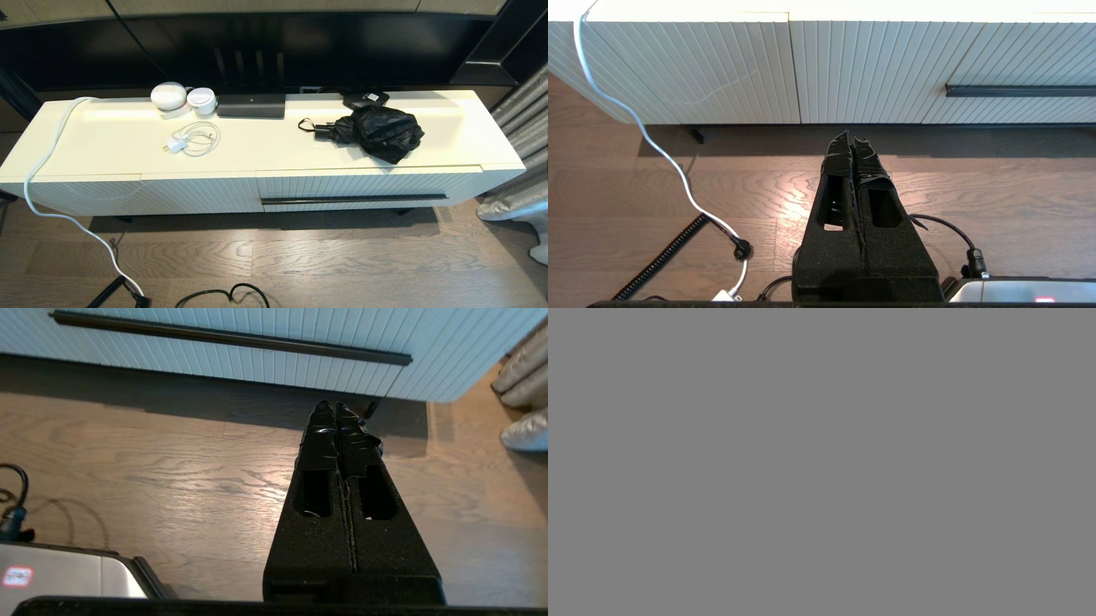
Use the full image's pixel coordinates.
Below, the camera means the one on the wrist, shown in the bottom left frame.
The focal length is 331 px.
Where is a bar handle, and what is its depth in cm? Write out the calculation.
Location: (229, 338)
Edge pixels: (50, 316), (412, 361)
Size in the image = sqrt((412 - 50)**2 + (361 - 316)**2) = 365 px
True size ~ 60.0 cm
Distance from the camera = focal length * true size / size in the image = 331 * 60.0 / 365 = 54.4 cm
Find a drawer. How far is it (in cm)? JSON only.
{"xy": [261, 309], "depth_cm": 49.2}
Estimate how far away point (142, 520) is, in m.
0.679
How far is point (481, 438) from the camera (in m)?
0.806
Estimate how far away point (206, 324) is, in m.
0.531
